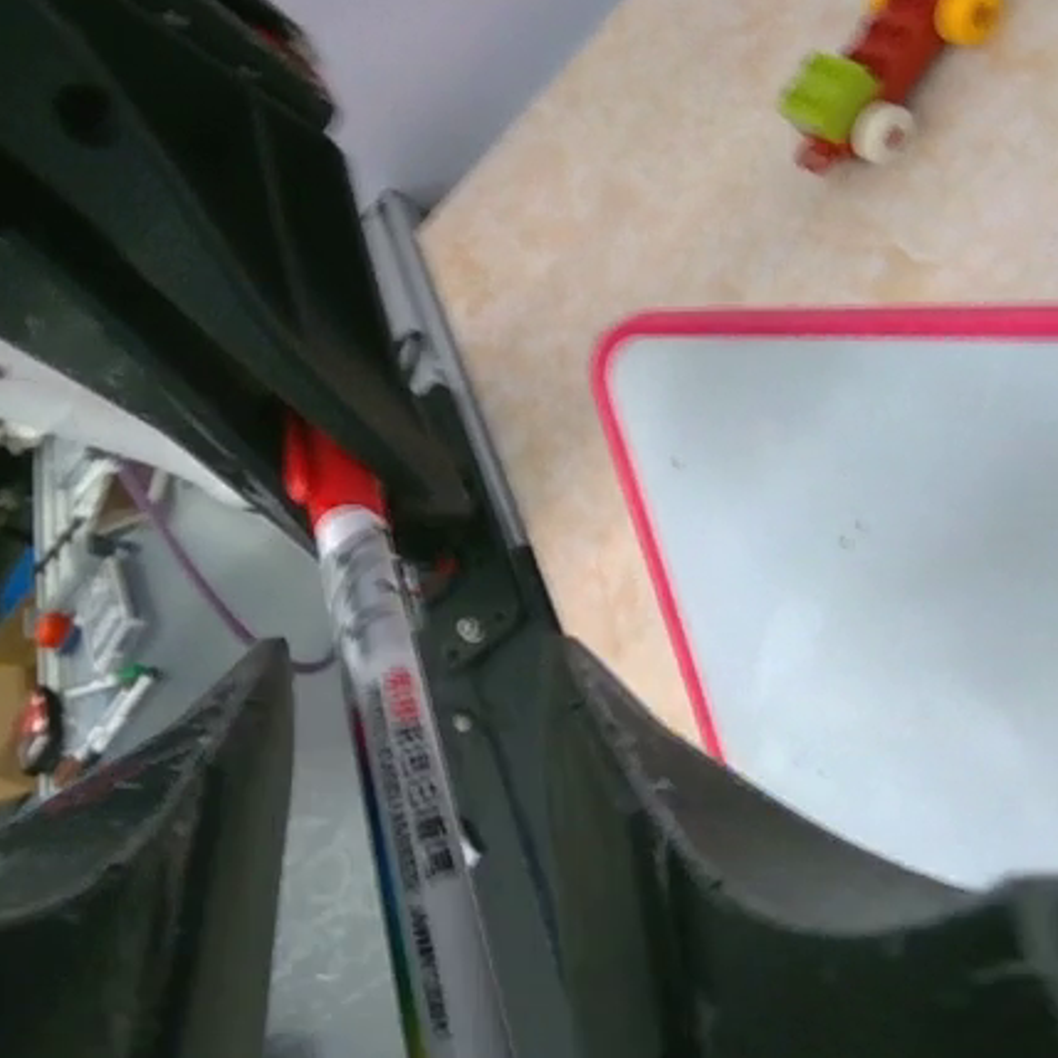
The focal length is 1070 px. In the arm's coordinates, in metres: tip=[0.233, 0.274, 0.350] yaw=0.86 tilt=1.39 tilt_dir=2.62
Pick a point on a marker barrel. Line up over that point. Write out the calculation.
Marker barrel: pixel (404, 735)
Spot straight below the gripper: (422, 654)
Offset right in the image ≈ 0.011 m
Offset up in the image ≈ -0.016 m
Image right, in the arm's axes = (cos(yaw), sin(yaw)) = (cos(0.86), sin(0.86)) = (0.652, 0.758)
Image up, in the arm's axes = (-sin(yaw), cos(yaw)) = (-0.758, 0.652)
Move = offset right × image right + offset up × image up = 0.011 × (0.652, 0.758) + (-0.016) × (-0.758, 0.652) = (0.019, -0.002) m
Target = tip + move = (0.233, 0.274) + (0.019, -0.002) = (0.252, 0.272) m
Distance to move = √(0.019² + (-0.002)²) = 0.019 m
Lined up before moving (within 0.02 m)? 0.019 < 0.02, so yes
